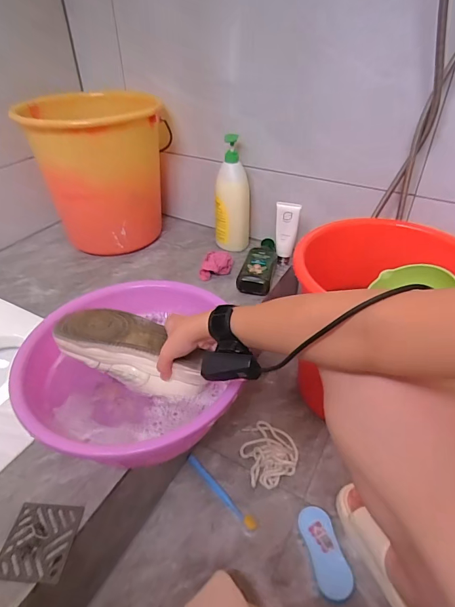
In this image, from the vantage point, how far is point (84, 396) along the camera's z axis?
0.582 metres

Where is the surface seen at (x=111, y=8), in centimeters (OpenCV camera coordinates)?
(-28.0, -71.0, 89.2)

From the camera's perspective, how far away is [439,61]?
23.18 inches

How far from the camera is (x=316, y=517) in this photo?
63.2 cm

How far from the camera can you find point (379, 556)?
0.582 metres

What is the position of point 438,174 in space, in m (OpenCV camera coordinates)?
(0.423, -0.260, 0.744)

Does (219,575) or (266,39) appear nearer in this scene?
(219,575)

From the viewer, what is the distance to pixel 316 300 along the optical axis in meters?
0.366

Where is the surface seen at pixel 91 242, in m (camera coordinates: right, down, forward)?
(-0.369, -0.164, 1.003)

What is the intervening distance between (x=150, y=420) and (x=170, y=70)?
2.922 feet

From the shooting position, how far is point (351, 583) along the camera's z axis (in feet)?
1.843

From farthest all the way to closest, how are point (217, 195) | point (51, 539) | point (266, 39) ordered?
1. point (217, 195)
2. point (266, 39)
3. point (51, 539)

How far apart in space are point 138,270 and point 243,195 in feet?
1.112

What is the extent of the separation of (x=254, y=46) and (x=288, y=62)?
0.341 ft

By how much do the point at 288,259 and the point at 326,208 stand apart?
6.21 inches

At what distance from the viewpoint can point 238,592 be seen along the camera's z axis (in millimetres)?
536

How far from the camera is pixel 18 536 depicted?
479mm

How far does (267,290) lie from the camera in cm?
85.9

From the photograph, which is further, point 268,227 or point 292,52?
point 268,227

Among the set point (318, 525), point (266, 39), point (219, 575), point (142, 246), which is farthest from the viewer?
point (142, 246)

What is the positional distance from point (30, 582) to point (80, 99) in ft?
3.280

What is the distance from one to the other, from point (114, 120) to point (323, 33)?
472 mm

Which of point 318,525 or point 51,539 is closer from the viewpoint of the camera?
point 51,539
